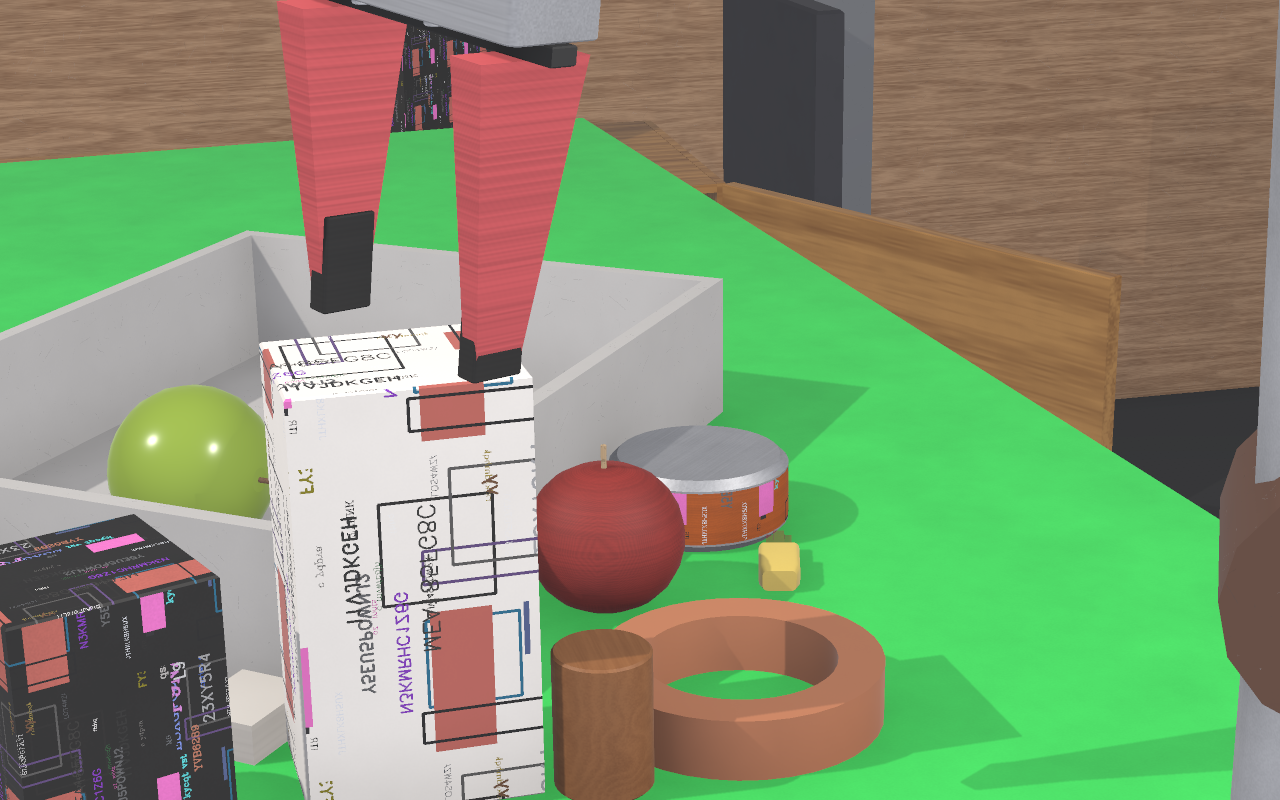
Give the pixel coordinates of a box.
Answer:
(404,568)

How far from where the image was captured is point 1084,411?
67.89 inches

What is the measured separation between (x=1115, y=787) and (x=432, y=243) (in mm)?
866

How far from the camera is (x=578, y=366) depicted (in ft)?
3.439

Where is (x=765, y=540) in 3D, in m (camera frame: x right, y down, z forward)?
(0.058, 0.065, 1.038)

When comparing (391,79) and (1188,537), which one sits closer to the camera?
(391,79)

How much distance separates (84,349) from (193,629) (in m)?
0.501

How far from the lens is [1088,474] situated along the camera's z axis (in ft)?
3.659

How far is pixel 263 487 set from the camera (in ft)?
3.309

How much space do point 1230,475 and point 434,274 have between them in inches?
25.94

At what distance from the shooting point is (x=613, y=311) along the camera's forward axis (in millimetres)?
1215

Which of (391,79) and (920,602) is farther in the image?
(920,602)

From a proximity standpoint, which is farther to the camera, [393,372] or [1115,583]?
[1115,583]

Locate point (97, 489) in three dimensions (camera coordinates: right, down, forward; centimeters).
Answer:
(-26.9, 4.4, 110.6)

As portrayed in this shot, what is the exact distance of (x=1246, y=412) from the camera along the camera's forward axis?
3989 mm

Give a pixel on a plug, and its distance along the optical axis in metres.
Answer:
(779, 563), 0.982 metres

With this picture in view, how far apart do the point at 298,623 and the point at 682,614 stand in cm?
19.2

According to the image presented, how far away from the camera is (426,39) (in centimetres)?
197.9

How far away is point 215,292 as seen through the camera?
1.270 m
